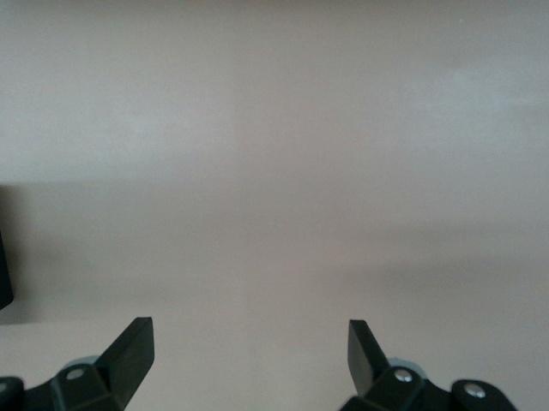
If I'm looking through this camera, how far away is the surface at <217, 241>? No need to be exact.

approximately 58 cm

the depth at the surface at <322, 142>? No need to be exact.

approximately 55 cm

How far apart are the surface at <329, 106> and the surface at <467, 95> in real space, point to point? No need to be exact.

approximately 22 cm

Compute the depth of the surface at <329, 106> in camera coordinates. No need to be exact.

approximately 55 cm

Estimate the camera's range to the surface at <494, 100>. No need to be exact.

approximately 54 cm

If you stretched a string from the surface at <84, 177> straight to the surface at <494, 100>, how long would it be? No need to be exact.

approximately 70 cm

What's the distance from my viewpoint to the surface at <518, 380>? No need to be exact.

approximately 60 cm

